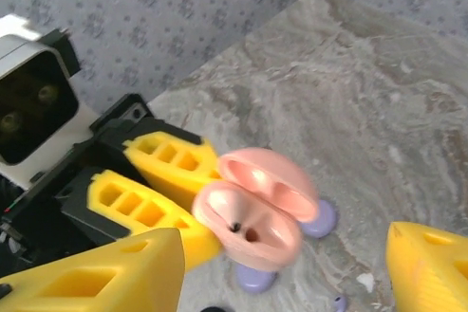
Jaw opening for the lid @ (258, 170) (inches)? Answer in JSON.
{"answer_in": 0.8}
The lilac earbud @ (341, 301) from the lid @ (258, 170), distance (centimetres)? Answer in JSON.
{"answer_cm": 33.0}
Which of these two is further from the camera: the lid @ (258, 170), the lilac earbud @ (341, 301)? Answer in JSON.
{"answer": "lilac earbud"}
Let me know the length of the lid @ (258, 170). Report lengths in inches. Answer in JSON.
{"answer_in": 1.7}
